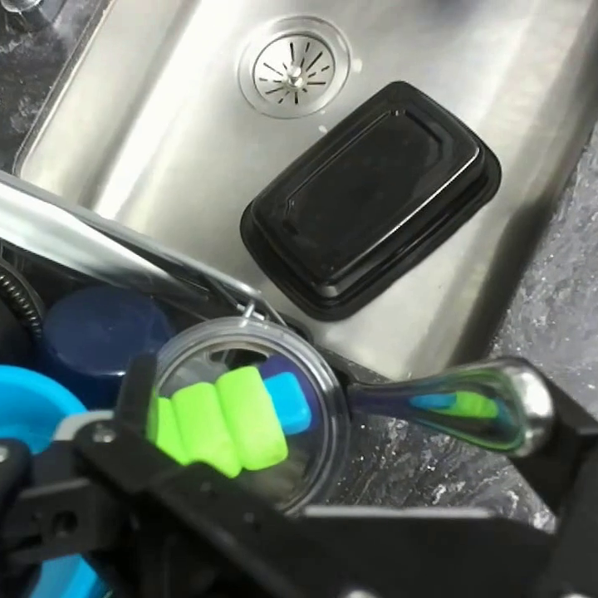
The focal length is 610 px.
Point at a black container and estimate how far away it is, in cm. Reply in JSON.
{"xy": [394, 179], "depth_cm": 55.6}
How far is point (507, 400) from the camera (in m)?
0.151
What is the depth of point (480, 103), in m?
0.586
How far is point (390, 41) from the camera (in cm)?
62.6
